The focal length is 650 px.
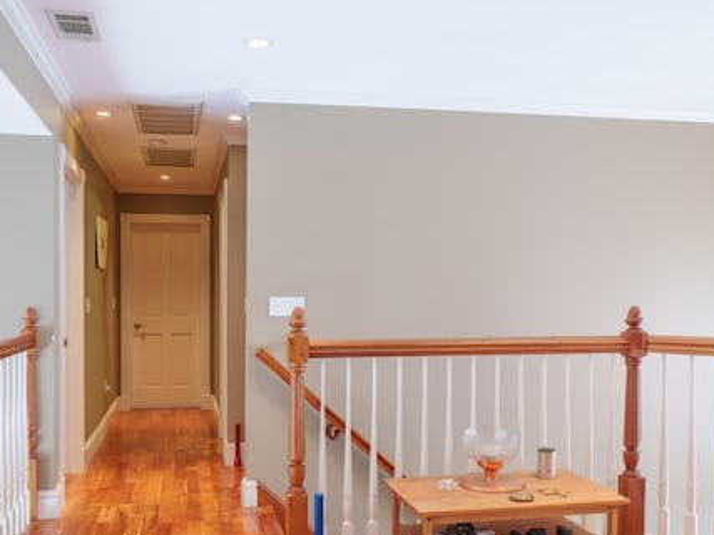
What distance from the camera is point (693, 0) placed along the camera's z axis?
112 inches

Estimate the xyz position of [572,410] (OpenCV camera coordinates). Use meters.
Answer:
(1.37, 0.91, 4.24)

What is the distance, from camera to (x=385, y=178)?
4.06 meters

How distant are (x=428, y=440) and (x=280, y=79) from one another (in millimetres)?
2317

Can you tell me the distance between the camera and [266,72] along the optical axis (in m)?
3.58

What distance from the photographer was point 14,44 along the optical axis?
2731 mm

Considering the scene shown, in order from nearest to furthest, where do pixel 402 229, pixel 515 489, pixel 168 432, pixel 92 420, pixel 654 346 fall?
pixel 515 489
pixel 654 346
pixel 402 229
pixel 92 420
pixel 168 432

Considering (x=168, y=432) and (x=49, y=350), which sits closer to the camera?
(x=49, y=350)

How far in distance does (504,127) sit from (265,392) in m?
2.23

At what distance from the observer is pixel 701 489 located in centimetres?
438

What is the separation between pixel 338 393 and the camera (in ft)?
12.8

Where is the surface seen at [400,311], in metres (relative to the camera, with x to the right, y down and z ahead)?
(0.26, 0.28, 4.04)

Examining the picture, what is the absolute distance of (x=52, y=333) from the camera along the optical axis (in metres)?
3.49

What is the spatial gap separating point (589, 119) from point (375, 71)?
5.30 ft

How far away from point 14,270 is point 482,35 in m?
2.69

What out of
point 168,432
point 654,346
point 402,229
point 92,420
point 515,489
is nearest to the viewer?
point 515,489

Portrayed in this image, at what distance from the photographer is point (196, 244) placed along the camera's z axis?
23.9 feet

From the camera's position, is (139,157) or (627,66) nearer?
(627,66)

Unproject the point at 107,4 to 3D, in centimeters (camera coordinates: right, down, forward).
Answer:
(-104, -109, 270)

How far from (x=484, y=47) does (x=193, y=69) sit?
4.92 ft

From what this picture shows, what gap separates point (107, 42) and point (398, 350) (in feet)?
6.56

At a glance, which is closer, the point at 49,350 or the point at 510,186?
the point at 49,350

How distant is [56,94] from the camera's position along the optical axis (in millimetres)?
3576
